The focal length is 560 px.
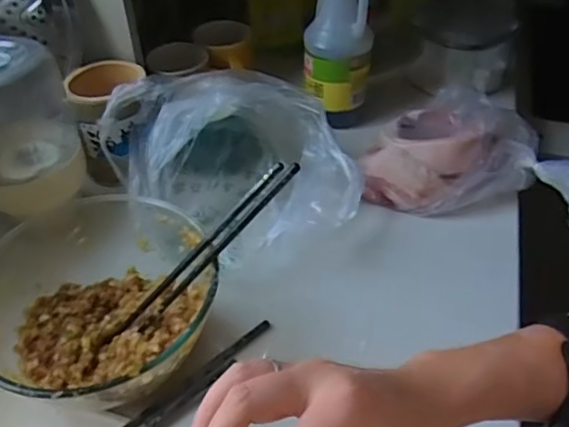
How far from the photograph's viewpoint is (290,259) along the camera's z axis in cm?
59.4

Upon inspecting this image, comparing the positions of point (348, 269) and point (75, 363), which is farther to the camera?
point (348, 269)

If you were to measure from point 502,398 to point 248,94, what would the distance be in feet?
1.345

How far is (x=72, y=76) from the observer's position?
26.26 inches

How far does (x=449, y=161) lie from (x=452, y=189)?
0.034 m

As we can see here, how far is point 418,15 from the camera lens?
3.113ft

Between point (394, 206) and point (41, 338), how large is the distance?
38.8cm

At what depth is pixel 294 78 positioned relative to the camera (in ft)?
3.100

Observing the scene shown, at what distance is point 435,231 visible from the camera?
24.66 inches

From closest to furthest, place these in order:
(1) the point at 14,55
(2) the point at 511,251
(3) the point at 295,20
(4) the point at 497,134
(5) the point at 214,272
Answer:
(5) the point at 214,272
(1) the point at 14,55
(2) the point at 511,251
(4) the point at 497,134
(3) the point at 295,20

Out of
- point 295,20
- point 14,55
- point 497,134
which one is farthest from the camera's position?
point 295,20

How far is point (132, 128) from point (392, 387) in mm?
456

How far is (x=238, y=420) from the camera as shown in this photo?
0.268 metres

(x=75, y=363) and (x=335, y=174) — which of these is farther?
(x=335, y=174)

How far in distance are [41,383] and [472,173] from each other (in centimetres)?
48.2

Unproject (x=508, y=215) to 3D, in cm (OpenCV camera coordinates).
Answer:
(24.9, 0.2, 63.0)

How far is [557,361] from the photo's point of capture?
0.341m

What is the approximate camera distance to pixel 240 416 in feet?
0.881

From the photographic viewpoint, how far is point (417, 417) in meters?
0.291

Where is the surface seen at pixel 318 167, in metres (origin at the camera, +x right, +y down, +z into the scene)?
(0.037, -0.051, 0.612)

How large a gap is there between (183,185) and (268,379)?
1.201 ft

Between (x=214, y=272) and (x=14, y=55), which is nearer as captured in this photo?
(x=214, y=272)

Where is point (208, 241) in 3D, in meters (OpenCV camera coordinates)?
(-0.064, 0.024, 0.476)
